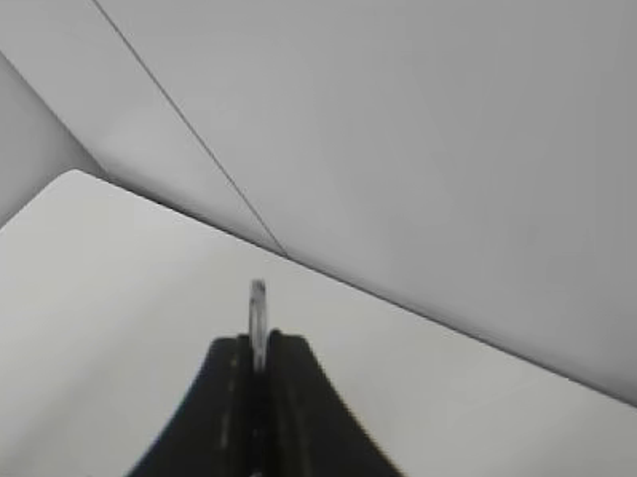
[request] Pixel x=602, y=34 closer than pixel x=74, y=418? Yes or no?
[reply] yes
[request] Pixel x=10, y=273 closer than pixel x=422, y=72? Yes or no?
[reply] no
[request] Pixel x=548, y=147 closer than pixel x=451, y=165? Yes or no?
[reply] yes
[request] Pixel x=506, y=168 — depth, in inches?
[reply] 8.8 inches
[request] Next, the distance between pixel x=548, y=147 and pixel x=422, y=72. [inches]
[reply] 1.5 inches
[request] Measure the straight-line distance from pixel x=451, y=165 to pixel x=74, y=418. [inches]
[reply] 11.9 inches
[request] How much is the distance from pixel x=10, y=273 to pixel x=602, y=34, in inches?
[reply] 23.5 inches
